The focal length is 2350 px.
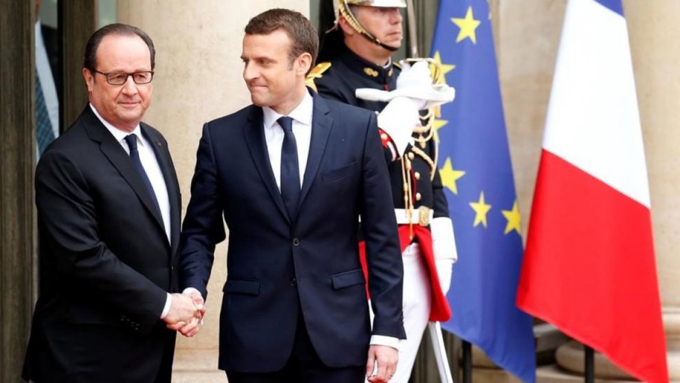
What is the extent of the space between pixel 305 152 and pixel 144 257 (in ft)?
1.89

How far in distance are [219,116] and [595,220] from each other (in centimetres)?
245

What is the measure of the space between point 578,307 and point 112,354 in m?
4.43

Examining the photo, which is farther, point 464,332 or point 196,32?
point 464,332

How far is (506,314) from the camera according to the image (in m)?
10.9

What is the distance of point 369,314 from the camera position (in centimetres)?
703

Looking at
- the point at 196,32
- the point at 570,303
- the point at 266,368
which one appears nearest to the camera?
the point at 266,368

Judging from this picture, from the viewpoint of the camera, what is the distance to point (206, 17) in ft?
29.6

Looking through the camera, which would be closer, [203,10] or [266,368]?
[266,368]

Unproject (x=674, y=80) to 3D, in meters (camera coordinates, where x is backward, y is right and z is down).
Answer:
(-11.31, 1.61, -0.53)

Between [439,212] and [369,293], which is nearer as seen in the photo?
[369,293]

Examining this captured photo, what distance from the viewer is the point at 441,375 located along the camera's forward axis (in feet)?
30.8

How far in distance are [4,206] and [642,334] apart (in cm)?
306

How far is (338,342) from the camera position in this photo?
6.72m

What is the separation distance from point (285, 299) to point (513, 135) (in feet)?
18.3

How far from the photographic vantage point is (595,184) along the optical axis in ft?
35.3

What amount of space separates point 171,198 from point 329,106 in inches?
21.8

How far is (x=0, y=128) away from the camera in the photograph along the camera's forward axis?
30.5 ft

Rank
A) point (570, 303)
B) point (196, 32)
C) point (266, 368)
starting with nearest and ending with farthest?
point (266, 368), point (196, 32), point (570, 303)

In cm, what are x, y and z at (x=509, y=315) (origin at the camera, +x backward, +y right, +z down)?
(-1096, 79, 58)

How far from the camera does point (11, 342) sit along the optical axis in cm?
949

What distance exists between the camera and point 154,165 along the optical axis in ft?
22.7

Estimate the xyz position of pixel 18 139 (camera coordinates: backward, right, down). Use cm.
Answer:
(-944, -129, -21)
